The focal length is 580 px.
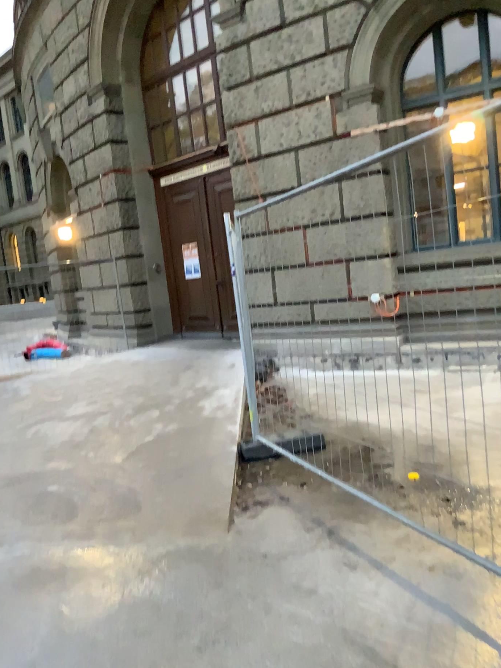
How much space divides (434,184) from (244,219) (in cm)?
202

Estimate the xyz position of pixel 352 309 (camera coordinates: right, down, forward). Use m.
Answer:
(0.56, -0.13, 3.14)

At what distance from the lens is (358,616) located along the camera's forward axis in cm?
240

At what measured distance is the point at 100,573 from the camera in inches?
117

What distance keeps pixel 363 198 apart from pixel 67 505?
2.77 m

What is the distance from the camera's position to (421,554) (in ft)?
9.46

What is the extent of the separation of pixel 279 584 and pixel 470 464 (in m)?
1.03

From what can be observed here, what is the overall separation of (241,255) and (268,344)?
72 centimetres

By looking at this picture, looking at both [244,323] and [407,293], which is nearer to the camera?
[407,293]

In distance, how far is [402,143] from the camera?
2.52 m

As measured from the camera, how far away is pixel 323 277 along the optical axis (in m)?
3.40

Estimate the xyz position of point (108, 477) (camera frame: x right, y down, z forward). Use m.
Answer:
(-1.06, 1.08, 4.34)

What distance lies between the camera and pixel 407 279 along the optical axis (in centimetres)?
265

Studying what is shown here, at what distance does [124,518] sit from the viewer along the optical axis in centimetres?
363

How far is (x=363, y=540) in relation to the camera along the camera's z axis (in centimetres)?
309

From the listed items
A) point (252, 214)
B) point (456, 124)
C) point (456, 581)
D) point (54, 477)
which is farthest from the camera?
point (54, 477)

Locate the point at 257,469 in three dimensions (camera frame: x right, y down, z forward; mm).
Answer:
(56, 1031, 4404)

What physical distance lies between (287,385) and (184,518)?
1111 millimetres

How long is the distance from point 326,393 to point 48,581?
183 cm

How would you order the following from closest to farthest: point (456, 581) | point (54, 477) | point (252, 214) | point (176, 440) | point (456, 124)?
1. point (456, 124)
2. point (456, 581)
3. point (252, 214)
4. point (54, 477)
5. point (176, 440)

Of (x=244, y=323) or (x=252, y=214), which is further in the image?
(x=244, y=323)

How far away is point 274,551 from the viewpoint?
3049mm
